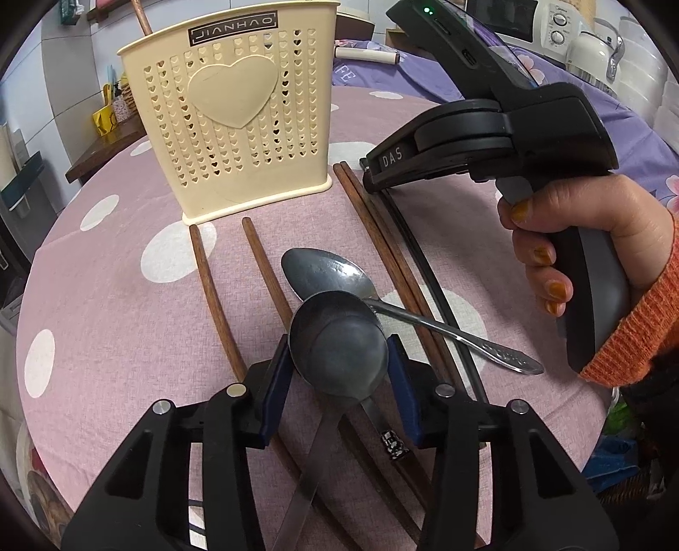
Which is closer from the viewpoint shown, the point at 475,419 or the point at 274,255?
the point at 475,419

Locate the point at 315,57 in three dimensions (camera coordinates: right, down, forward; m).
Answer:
(-0.015, -0.137, 0.123)

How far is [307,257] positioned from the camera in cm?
14.1

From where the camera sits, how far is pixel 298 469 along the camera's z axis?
0.09 m

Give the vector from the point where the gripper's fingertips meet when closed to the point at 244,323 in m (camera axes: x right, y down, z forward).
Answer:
(-0.053, -0.007, 0.007)

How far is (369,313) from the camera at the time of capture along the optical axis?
0.368 ft

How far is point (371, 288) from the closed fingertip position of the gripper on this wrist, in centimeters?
3.5

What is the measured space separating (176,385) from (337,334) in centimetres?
9.3

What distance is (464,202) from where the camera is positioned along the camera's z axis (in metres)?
0.21

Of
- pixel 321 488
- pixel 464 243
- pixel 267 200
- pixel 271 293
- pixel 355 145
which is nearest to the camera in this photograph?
pixel 321 488

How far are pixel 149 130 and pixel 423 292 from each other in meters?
0.21

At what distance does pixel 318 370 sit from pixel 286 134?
0.15 meters

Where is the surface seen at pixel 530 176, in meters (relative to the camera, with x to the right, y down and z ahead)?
(0.086, -0.044, 0.088)

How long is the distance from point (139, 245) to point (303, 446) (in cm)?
20.3

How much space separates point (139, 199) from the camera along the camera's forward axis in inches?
8.77

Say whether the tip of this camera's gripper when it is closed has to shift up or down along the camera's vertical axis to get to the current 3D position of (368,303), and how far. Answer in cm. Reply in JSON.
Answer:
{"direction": "up", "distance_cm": 1.9}

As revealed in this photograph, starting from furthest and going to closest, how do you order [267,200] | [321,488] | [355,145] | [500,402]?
[355,145]
[267,200]
[500,402]
[321,488]

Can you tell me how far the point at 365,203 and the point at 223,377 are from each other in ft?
0.52

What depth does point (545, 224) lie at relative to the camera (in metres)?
0.08

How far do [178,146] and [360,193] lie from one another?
0.480 ft

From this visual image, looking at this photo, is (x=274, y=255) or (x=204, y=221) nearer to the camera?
(x=274, y=255)

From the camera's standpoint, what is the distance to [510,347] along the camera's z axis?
12.5cm

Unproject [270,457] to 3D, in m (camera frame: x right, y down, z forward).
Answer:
(-0.031, 0.083, 0.094)

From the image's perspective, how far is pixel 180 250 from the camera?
172 mm

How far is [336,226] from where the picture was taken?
186 mm

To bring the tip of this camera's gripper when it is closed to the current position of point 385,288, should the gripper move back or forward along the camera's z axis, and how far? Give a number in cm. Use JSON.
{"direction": "forward", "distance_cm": 2.2}
